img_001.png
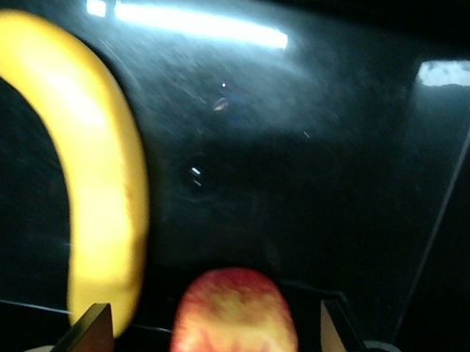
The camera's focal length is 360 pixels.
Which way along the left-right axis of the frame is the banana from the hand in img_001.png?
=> left
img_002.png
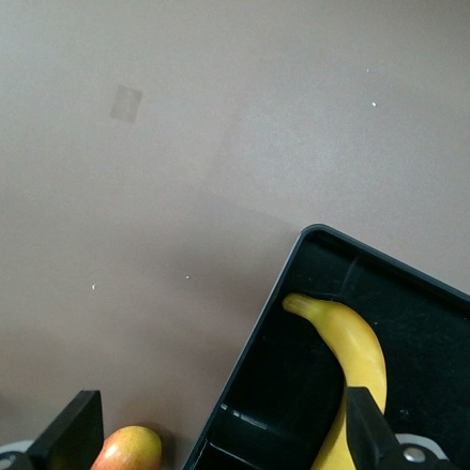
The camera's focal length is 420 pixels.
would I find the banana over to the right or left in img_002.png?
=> right
